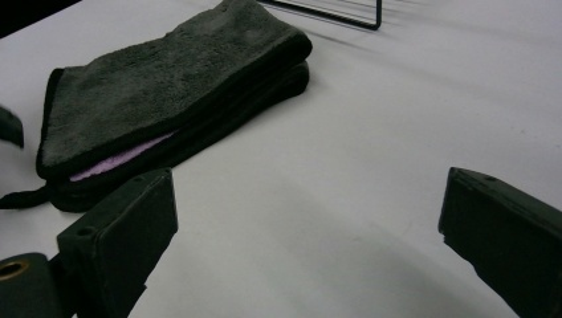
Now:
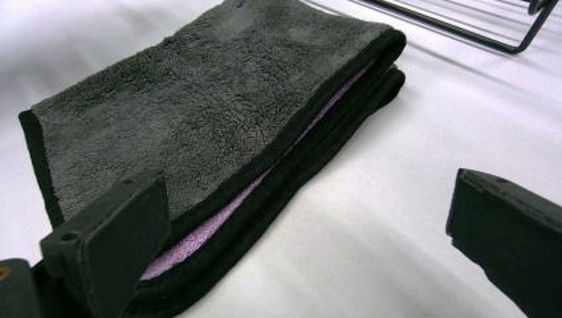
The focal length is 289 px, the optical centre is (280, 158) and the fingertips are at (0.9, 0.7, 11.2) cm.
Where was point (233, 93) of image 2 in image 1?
[182, 73]
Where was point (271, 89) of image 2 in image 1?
[205, 73]
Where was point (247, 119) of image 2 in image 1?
[178, 95]
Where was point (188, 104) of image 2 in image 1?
[151, 79]
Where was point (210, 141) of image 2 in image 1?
[148, 102]
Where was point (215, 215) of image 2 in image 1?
[130, 149]
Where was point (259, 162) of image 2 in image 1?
[169, 122]
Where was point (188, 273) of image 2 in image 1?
[100, 182]
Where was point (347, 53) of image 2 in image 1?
[263, 51]
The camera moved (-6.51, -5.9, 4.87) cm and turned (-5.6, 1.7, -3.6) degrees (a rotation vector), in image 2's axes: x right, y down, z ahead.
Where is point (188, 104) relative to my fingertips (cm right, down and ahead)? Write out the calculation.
Same point in image 1: (151, 79)
Lens distortion: small
Corrected for the turn = (151, 79) rotated by (5.6, -1.7, 3.6) degrees = (142, 38)
Shift in y = 38 − 104 = -66 px
Pixels from centre = 38 − 158 = -120 px
Depth = (focal length × move down − pixels from centre × move ahead) ÷ shift = (289 × (-5.9) − (-120) × 4.87) ÷ (-66) = (-1705.1 − (-584.4)) ÷ (-66) = -1120.7 ÷ (-66) = 17.0 cm
Right of the camera = (x − centre x) × depth ÷ focal length = (188 − 280) × 17.0 ÷ 289 = -5.4 cm
Down from the camera = (y − centre y) × depth ÷ focal length = (104 − 158) × 17.0 ÷ 289 = -3.2 cm
From the fingertips = (right, down, depth) − fingertips = (-5.4, -3.2, 17.0) − (0.9, 0.7, 11.2) = (-6.3, -3.9, 5.8) cm
Would closing now pinch that exact spot? no
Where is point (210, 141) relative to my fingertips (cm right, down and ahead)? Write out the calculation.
Same point in image 1: (148, 102)
Lens distortion: small
Corrected for the turn = (148, 102) rotated by (5.6, -1.7, 3.6) degrees = (139, 62)
Shift in y = 62 − 141 = -79 px
Pixels from centre = 62 − 158 = -96 px
Depth = (focal length × move down − pixels from centre × move ahead) ÷ shift = (289 × (-5.9) − (-96) × 4.87) ÷ (-79) = (-1705.1 − (-467.52)) ÷ (-79) = -1237.58 ÷ (-79) = 15.7 cm
Right of the camera = (x − centre x) × depth ÷ focal length = (210 − 280) × 15.7 ÷ 289 = -3.8 cm
Down from the camera = (y − centre y) × depth ÷ focal length = (141 − 158) × 15.7 ÷ 289 = -0.9 cm
From the fingertips = (right, down, depth) − fingertips = (-3.8, -0.9, 15.7) − (0.9, 0.7, 11.2) = (-4.7, -1.6, 4.5) cm
Would closing now pinch that exact spot? no
